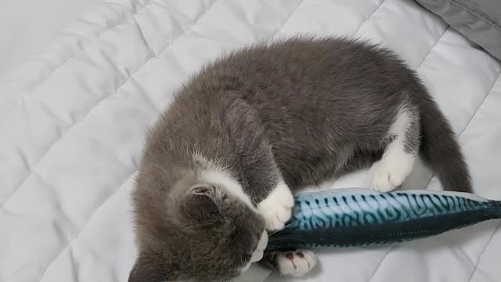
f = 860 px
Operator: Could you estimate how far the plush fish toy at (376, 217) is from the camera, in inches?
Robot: 35
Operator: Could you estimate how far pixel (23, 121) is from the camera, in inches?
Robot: 40
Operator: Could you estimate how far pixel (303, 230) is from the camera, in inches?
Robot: 35
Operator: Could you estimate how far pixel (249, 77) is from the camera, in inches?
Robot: 38
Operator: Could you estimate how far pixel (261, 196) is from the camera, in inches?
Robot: 37
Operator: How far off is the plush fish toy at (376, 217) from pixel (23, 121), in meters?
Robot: 0.43
